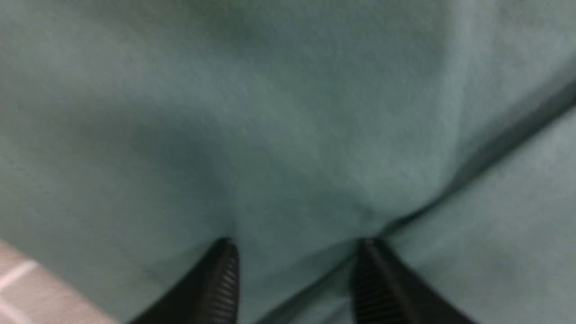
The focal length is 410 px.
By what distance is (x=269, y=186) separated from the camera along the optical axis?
117 mm

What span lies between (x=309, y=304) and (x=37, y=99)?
0.099 m

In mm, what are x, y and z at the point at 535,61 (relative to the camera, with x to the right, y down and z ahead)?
(62, -27, 103)

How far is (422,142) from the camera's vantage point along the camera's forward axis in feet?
0.365

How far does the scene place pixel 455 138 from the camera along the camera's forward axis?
0.364 ft

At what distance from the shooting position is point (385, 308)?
0.292ft

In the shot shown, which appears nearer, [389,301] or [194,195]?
[389,301]

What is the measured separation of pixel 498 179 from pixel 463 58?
3.7cm

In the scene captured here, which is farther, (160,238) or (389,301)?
(160,238)

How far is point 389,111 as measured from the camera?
4.26 inches

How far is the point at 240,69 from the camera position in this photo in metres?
0.104

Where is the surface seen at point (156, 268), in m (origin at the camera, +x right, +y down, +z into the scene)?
(-0.042, 0.032, 0.128)

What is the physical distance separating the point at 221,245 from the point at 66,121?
0.052 m

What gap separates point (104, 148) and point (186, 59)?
34 mm

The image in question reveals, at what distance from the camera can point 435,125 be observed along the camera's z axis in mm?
110

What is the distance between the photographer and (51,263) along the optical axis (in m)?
0.127

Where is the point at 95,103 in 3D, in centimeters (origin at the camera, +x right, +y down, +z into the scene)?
(-5.1, -1.7, 10.6)

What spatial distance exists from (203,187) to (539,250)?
0.103 metres

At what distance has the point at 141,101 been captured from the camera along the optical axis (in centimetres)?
10.6

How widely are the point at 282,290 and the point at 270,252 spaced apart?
15mm

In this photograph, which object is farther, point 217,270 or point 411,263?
point 411,263
